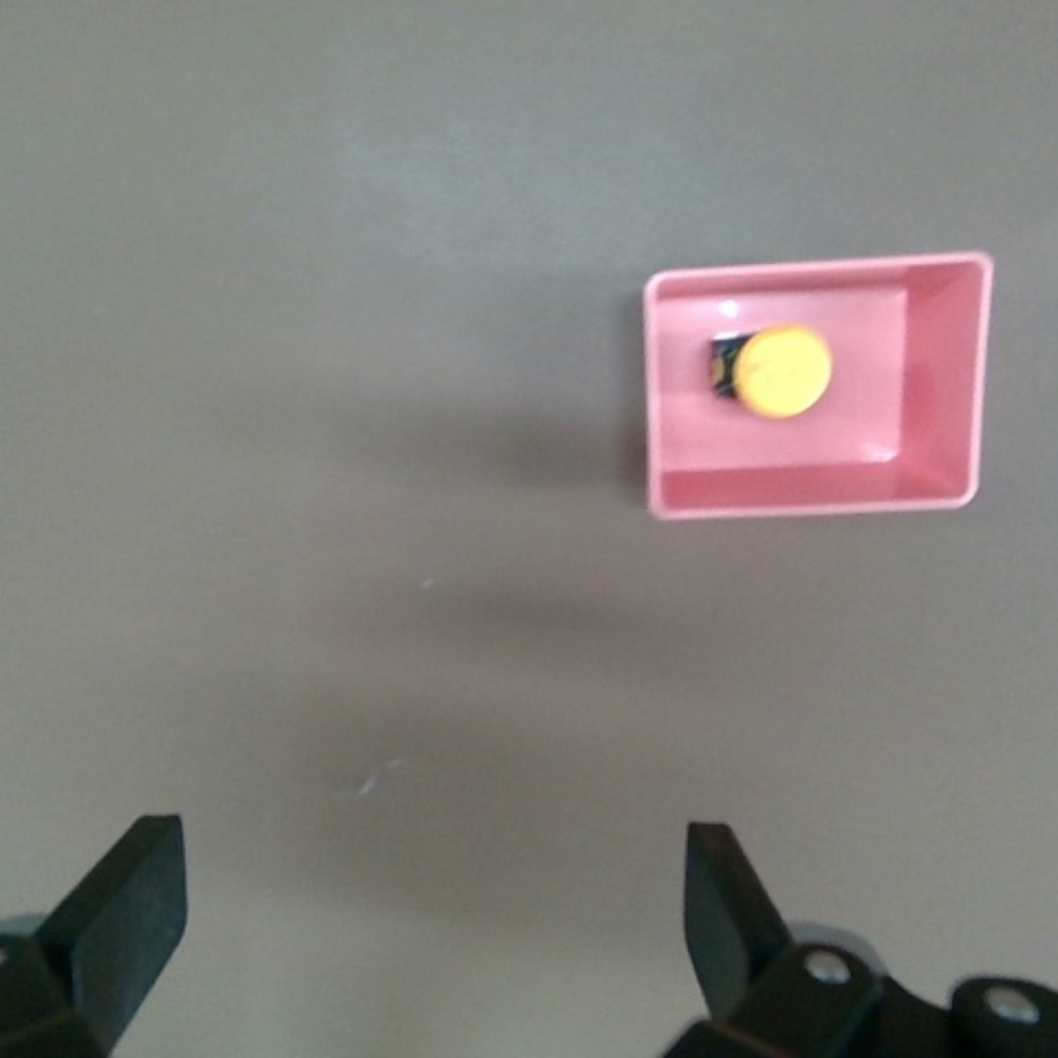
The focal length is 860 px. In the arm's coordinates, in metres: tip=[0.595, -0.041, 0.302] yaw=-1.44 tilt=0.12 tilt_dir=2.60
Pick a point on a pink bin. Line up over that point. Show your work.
Pink bin: at (887, 441)
Going straight down, the gripper lands at: (518, 521)
Error right in the picture ≈ 0.192 m
Error up in the picture ≈ 0.043 m
Picture right, in the arm's axes = (cos(yaw), sin(yaw)) = (cos(-1.44), sin(-1.44)) = (0.130, -0.991)
Picture up, in the arm's axes = (-sin(yaw), cos(yaw)) = (0.991, 0.130)
Move = error right × picture right + error up × picture up = 0.192 × (0.130, -0.991) + 0.043 × (0.991, 0.130) = (0.068, -0.185) m
Target = tip + move = (0.595, -0.041) + (0.068, -0.185) = (0.663, -0.226) m
Distance to move = √(0.068² + (-0.185)²) = 0.197 m
Lined up already (within 0.02 m)? 0.197 ≥ 0.02, so no
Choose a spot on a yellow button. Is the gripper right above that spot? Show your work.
Yellow button: at (785, 362)
Going straight down, the gripper lands at: (518, 521)
Error right in the picture ≈ 0.117 m
Error up in the picture ≈ 0.085 m
Picture right, in the arm's axes = (cos(yaw), sin(yaw)) = (cos(-1.44), sin(-1.44)) = (0.130, -0.991)
Picture up, in the arm's axes = (-sin(yaw), cos(yaw)) = (0.991, 0.130)
Move = error right × picture right + error up × picture up = 0.117 × (0.130, -0.991) + 0.085 × (0.991, 0.130) = (0.099, -0.105) m
Target = tip + move = (0.595, -0.041) + (0.099, -0.105) = (0.694, -0.146) m
Distance to move = √(0.099² + (-0.105)²) = 0.144 m
Lined up (within 0.02 m)? 0.144 ≥ 0.02, so no
